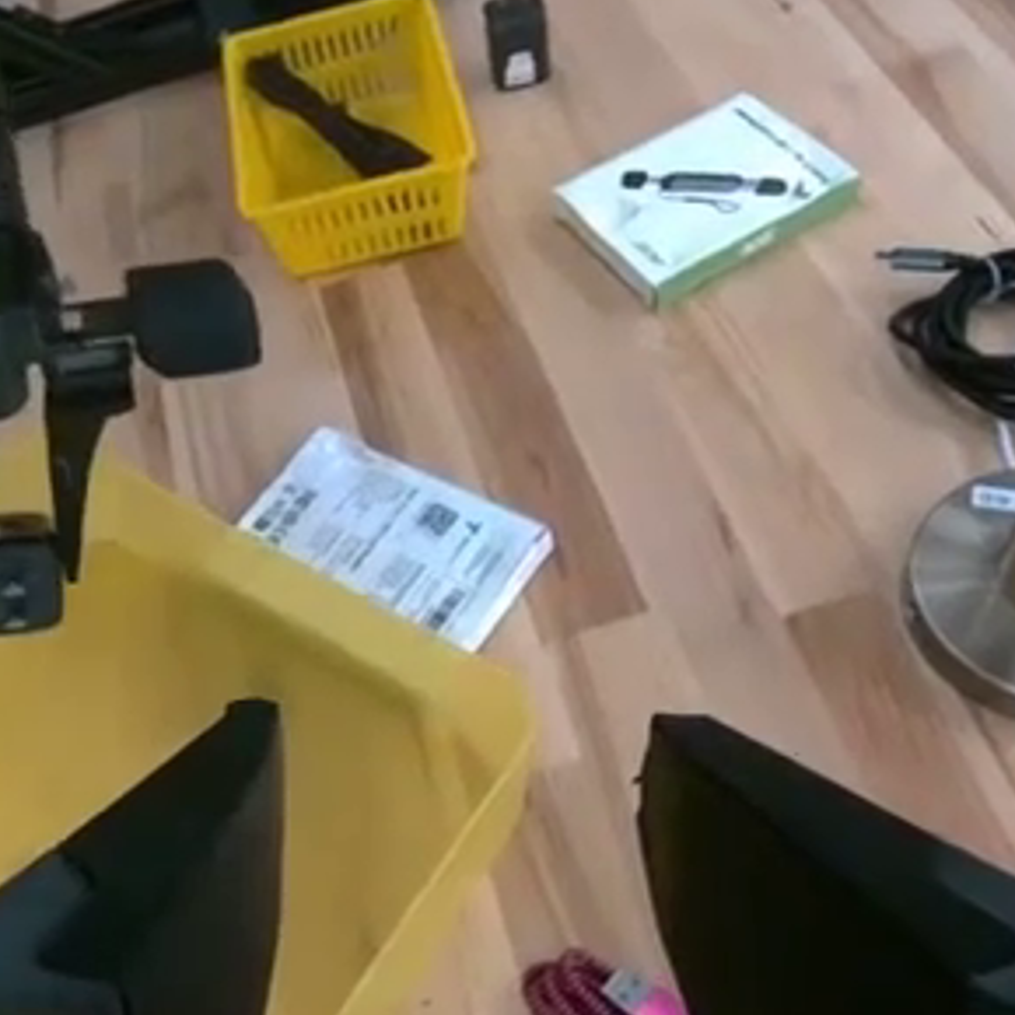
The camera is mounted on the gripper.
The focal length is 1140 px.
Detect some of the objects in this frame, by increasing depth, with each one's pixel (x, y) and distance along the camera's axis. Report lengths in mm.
white and green box: [670, 215], 536 mm
black brush: [372, 152], 576 mm

